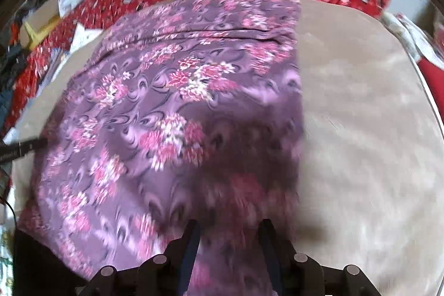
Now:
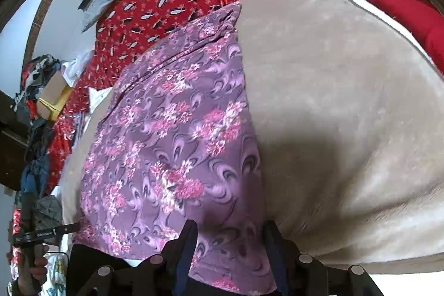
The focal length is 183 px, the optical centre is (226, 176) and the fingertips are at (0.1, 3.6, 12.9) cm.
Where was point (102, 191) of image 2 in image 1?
[58, 188]
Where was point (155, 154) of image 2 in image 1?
[142, 196]
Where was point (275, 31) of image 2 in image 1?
[347, 81]
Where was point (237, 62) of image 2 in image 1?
[296, 107]
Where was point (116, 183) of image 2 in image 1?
[78, 195]
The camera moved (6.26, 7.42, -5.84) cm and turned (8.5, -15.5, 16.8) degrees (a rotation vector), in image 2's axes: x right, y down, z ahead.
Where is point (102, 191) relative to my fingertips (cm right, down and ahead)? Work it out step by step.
In image 1: (58, 188)
Lens distortion: too large to triangulate
Estimated depth ≈ 25.4 cm
Right of the camera ≈ -20.7 cm
Down from the camera ≈ 2.6 cm
Offset = (right, down, depth) - fingertips = (-20.7, 2.6, 25.4) - (0.1, 3.6, 12.9) = (-20.8, -1.0, 12.5) cm
Would closing now pinch that exact spot? no
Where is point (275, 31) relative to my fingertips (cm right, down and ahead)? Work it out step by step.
In image 1: (347, 81)
Lens distortion: too large to triangulate
Estimated depth ≈ 17.4 cm
Right of the camera ≈ 6.2 cm
Down from the camera ≈ -18.5 cm
Offset = (right, down, depth) - fingertips = (6.2, -18.5, 17.4) - (0.1, 3.6, 12.9) = (6.1, -22.1, 4.5) cm
Would closing now pinch that exact spot? no
